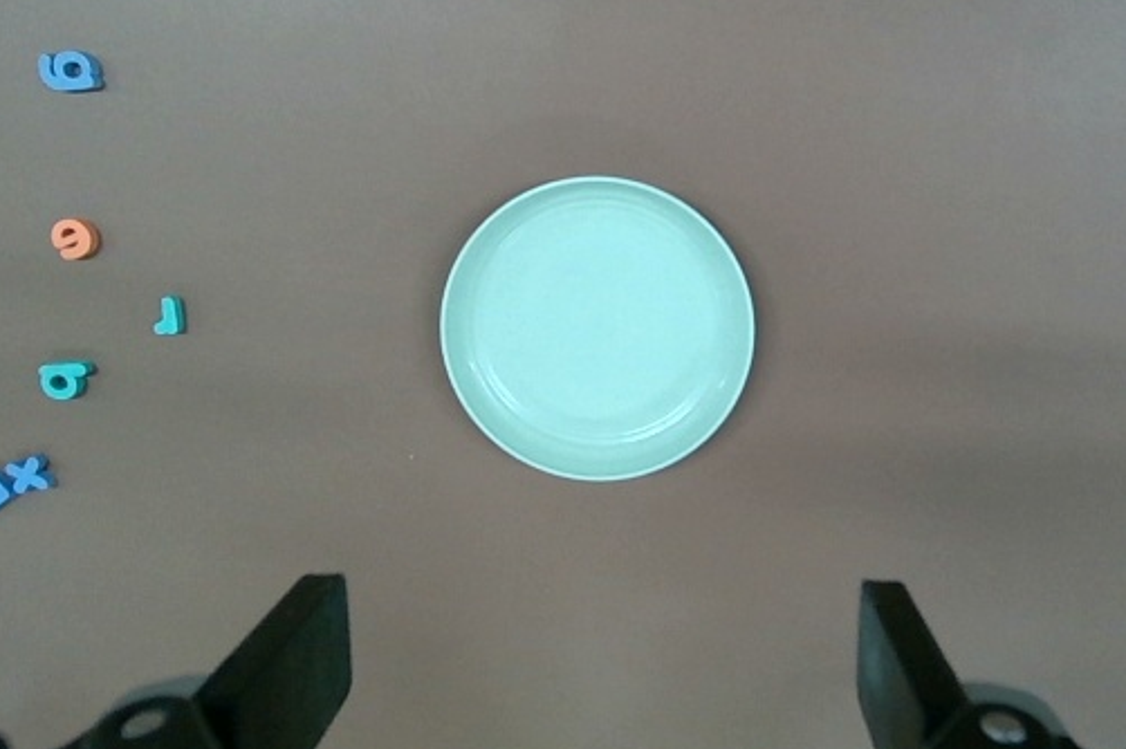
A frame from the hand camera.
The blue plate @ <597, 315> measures 7.8 inches across.
